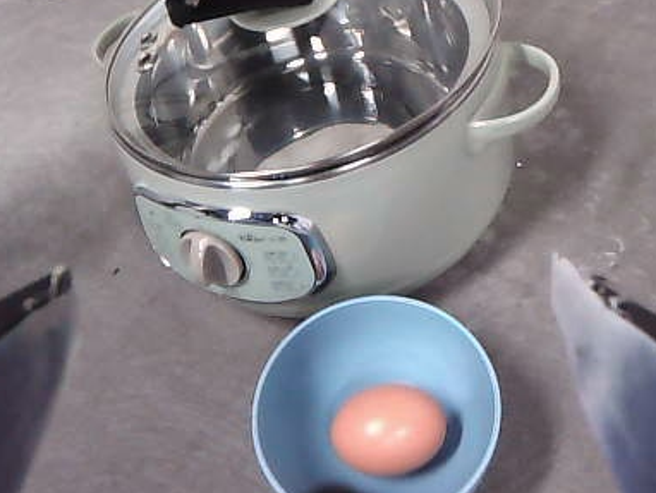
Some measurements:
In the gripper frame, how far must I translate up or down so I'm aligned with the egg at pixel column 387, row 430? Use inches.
7.7 inches down
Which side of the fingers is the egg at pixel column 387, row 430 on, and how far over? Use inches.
1.2 inches to the right
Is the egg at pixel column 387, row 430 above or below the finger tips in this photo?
below
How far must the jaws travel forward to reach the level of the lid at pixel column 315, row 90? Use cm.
42.5 centimetres
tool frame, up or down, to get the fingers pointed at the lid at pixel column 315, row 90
down
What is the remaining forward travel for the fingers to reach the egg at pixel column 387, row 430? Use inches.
7.3 inches
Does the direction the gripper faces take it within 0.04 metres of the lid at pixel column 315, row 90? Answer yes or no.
no
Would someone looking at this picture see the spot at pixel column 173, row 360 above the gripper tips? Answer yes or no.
no
